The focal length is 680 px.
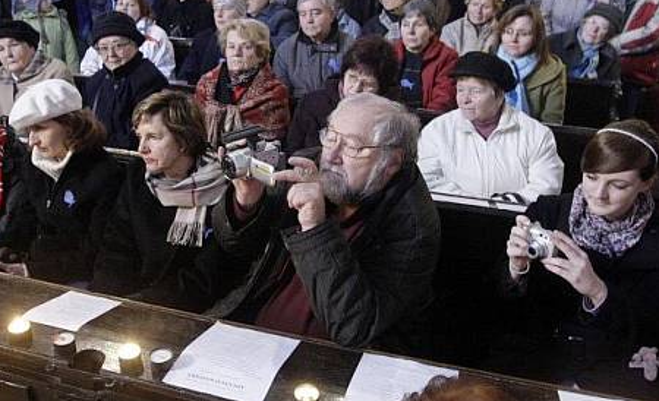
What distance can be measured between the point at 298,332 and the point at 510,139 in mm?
1631

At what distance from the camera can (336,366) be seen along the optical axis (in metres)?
1.72

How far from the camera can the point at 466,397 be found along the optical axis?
1.22m

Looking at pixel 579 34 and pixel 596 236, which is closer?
pixel 596 236

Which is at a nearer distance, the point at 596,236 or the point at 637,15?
the point at 596,236

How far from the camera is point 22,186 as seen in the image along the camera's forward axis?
9.17 feet

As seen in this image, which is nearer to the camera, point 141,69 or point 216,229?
point 216,229

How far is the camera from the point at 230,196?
2367mm

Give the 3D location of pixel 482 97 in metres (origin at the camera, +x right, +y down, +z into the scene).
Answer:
(0.70, -0.48, 3.23)

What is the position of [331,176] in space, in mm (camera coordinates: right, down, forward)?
(3, -72, 2029)

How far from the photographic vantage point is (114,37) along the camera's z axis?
3934 mm

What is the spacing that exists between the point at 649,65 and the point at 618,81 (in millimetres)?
795

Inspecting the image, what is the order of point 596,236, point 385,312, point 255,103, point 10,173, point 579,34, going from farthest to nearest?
point 579,34 > point 255,103 > point 10,173 > point 596,236 > point 385,312

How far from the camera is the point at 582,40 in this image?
517 cm

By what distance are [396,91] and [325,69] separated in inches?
33.9

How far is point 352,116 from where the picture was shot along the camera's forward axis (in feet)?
6.55

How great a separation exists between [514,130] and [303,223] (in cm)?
174

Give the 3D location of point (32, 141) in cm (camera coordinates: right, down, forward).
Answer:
(-119, -24, 262)

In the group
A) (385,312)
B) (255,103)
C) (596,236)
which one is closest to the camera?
(385,312)

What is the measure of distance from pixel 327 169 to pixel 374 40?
5.58ft

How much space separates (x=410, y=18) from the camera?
4244mm

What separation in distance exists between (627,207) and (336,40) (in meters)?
2.64

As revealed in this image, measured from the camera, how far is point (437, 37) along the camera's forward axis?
14.5 feet
